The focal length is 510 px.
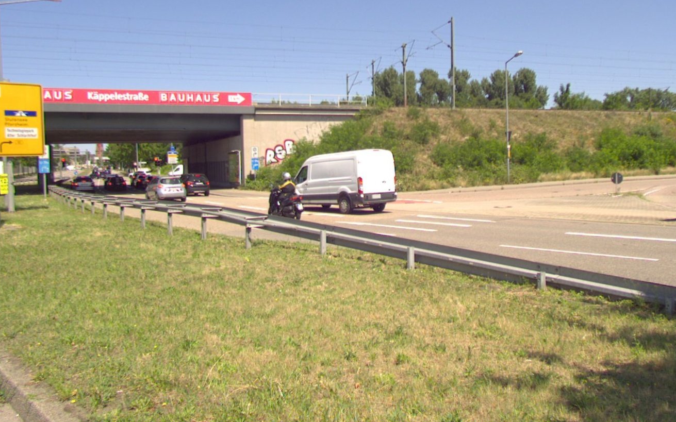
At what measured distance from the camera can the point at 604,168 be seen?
42.0m

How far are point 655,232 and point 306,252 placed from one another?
9266mm

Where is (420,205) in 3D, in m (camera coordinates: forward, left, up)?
(25.62, -4.14, 0.28)

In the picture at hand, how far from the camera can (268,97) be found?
4248 centimetres

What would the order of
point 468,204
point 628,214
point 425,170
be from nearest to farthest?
point 628,214 < point 468,204 < point 425,170

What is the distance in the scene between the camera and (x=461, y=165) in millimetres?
38065

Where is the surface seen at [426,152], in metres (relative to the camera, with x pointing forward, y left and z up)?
(39.67, -6.94, 4.42)

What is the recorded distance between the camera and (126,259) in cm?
912

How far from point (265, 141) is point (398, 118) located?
11510 millimetres

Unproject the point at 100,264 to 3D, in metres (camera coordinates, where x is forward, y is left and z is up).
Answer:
(8.84, 3.94, -0.86)

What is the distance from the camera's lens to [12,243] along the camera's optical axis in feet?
39.6

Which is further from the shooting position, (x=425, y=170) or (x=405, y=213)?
(x=425, y=170)

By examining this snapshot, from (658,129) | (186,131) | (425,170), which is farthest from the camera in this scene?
(658,129)

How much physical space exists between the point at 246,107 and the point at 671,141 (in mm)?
37984

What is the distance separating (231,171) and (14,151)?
2419 cm

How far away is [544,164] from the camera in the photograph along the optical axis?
38.9 m

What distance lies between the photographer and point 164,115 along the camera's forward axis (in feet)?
132

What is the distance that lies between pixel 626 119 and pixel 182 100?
1741 inches

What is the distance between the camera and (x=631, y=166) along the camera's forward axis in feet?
135

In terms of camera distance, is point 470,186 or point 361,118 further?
point 361,118

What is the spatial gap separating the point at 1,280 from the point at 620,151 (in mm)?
44813

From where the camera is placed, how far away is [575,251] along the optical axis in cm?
990
